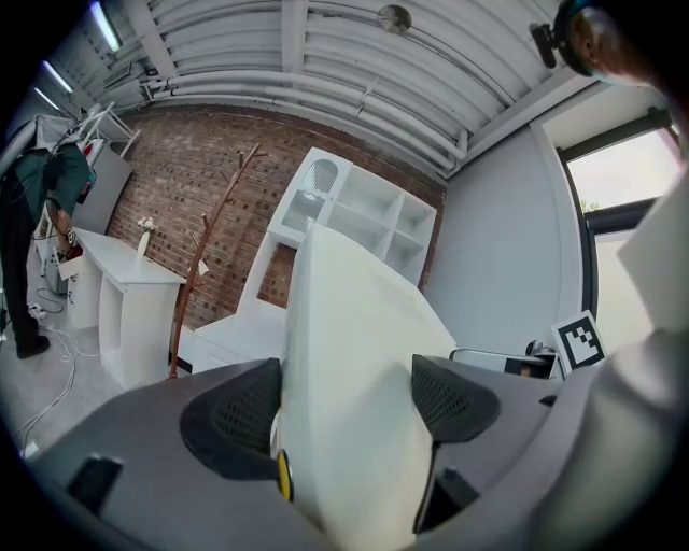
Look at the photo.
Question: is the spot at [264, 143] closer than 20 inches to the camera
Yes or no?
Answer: no

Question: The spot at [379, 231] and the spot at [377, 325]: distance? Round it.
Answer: 43 inches

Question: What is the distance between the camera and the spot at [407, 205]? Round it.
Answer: 45 inches

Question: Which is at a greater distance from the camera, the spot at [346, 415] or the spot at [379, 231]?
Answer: the spot at [379, 231]

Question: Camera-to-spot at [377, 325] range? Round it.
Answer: 4 inches

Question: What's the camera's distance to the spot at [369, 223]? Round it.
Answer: 41 inches

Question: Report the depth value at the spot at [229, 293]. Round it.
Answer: 42 inches

